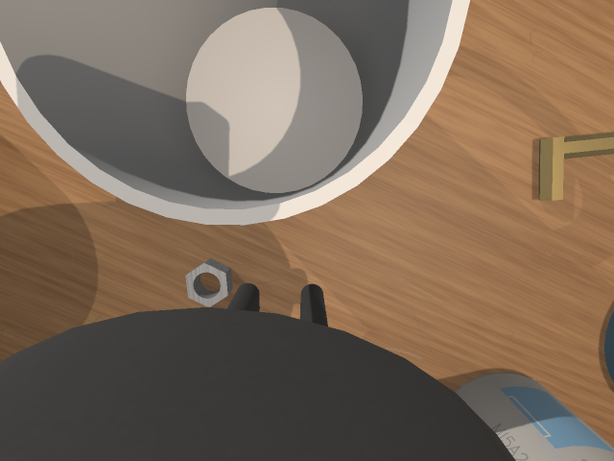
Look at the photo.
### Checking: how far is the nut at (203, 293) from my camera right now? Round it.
approx. 0.16 meters

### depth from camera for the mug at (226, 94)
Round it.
approx. 0.14 meters

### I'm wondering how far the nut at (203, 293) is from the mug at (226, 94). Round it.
approx. 0.09 meters

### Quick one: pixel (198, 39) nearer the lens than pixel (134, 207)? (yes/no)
yes

